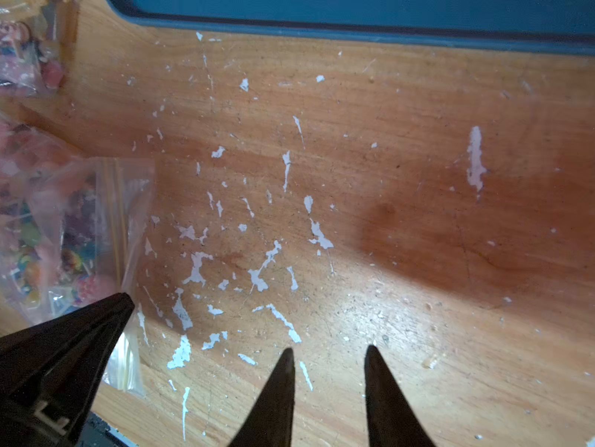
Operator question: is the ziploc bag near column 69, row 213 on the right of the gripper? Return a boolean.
False
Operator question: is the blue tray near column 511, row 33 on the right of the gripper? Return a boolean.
True
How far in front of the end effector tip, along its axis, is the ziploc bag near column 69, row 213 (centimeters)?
11.1 centimeters in the pointing direction.
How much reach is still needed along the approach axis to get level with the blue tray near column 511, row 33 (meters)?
That'd be 0.070 meters.
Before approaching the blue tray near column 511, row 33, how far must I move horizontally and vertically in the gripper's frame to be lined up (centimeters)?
You'd move 7.8 centimeters right and 10.6 centimeters up.
